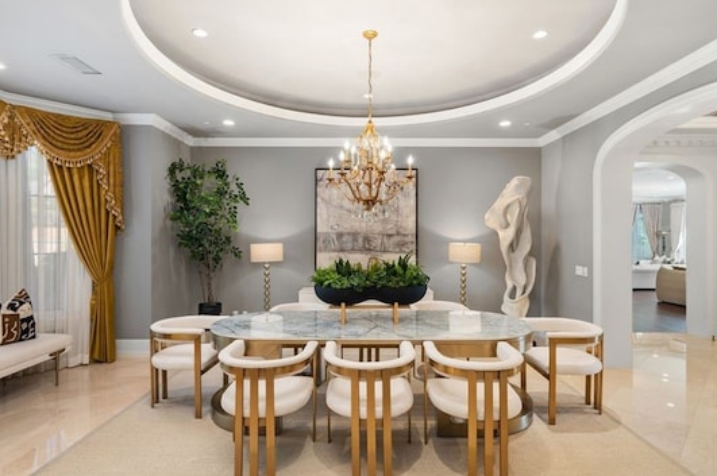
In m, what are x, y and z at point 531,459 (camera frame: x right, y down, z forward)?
(1.07, 1.38, 2.61)

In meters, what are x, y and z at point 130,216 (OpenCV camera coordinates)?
(-2.57, -0.24, 4.69)

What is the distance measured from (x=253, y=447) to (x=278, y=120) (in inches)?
142

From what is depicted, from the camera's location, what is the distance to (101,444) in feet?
9.09

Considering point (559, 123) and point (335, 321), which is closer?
point (335, 321)

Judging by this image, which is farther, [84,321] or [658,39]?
[84,321]

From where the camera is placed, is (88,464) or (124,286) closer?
(88,464)

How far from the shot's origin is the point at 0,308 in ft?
11.9

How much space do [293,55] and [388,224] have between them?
273cm

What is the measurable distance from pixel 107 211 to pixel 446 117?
3911 millimetres

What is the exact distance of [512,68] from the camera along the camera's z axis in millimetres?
3807

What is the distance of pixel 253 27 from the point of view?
3.07m

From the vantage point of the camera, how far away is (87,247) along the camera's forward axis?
14.4 feet

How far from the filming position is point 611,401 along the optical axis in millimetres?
3528

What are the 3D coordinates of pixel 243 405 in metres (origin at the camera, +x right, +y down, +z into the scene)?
(-0.66, 0.96, 2.39)

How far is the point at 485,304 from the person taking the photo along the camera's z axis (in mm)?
5810

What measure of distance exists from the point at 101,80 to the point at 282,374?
3007 mm

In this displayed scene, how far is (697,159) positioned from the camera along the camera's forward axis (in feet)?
18.2

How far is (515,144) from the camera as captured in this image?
5756 millimetres

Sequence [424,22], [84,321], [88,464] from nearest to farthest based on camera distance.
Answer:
[88,464], [424,22], [84,321]

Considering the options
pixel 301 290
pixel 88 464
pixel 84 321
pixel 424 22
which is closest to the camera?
pixel 88 464

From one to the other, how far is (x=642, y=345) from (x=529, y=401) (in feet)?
10.2

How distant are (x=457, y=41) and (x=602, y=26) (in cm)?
101
